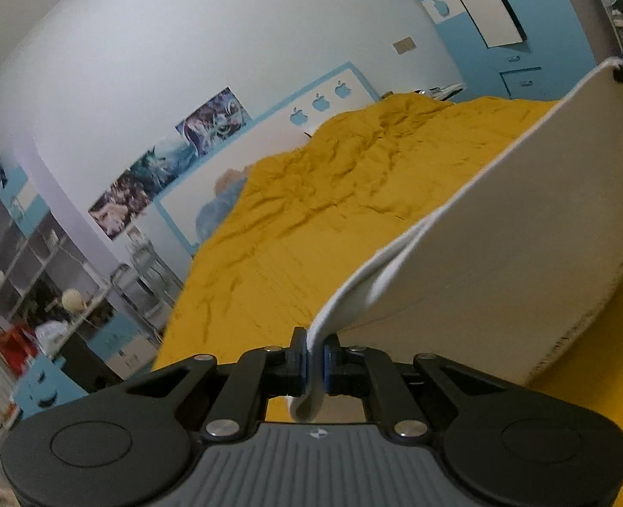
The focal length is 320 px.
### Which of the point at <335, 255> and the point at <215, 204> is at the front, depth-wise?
point at <335, 255>

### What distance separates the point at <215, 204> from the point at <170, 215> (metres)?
0.52

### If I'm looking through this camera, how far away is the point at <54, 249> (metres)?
1.54

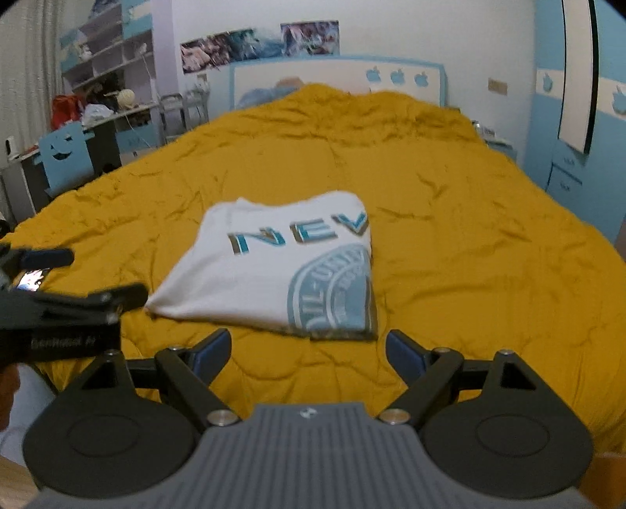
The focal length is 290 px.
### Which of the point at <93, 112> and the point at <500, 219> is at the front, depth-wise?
point at <500, 219>

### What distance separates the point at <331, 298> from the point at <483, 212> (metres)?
0.41

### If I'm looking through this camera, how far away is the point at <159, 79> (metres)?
1.64

